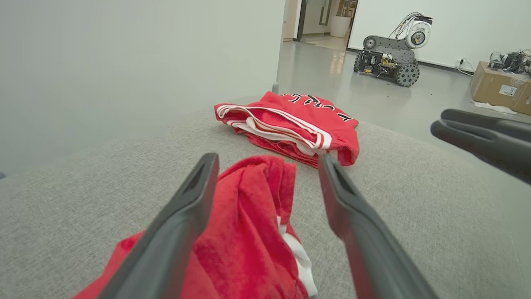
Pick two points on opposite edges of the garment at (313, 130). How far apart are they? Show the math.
True size ≈ 15.8 cm
Opposite edges: (245, 106), (358, 147)
Size in the image = √((358 − 245)² + (147 − 106)²) = 120 px
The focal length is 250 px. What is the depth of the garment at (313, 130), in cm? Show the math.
Distance from the camera = focal length × true size ÷ size in the image = 250 × 15.8 ÷ 120 = 32.9 cm
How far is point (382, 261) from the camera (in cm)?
6.2
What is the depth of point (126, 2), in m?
0.536
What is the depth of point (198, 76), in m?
0.776
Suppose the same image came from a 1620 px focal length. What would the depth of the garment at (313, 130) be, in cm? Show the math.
Distance from the camera = focal length × true size ÷ size in the image = 1620 × 15.8 ÷ 120 = 213.3 cm
